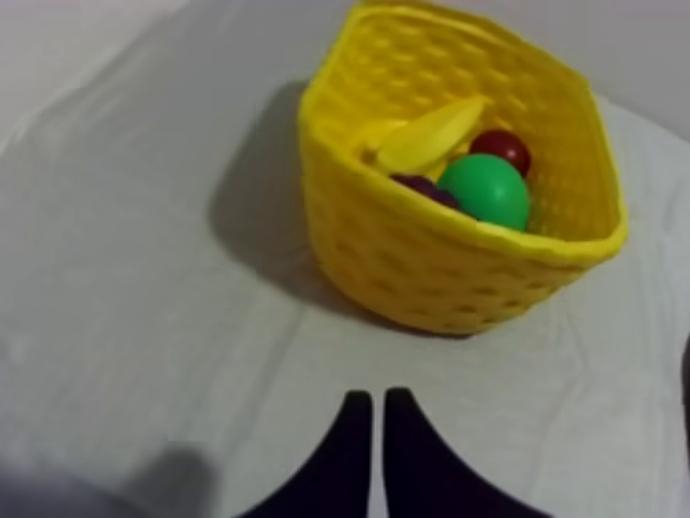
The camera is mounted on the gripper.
Operator: Work out which of the yellow basket near (415, 241) and the green round fruit near (486, 188) is closer to the camera.
Robot: The yellow basket
Operator: distance from the yellow basket near (415, 241) to the green round fruit near (486, 188)?
Robot: 8.5 centimeters
Operator: What depth does the camera see the surface at (442, 380) at?
Robot: 25.1 centimeters
Operator: Can you tell me whether the surface at (634, 277) or the surface at (525, 422) is closer to the camera?
Robot: The surface at (525, 422)
Operator: Roughly how far is the surface at (525, 422) from the surface at (442, 380) in the actual scene?
Robot: 4.7 centimeters
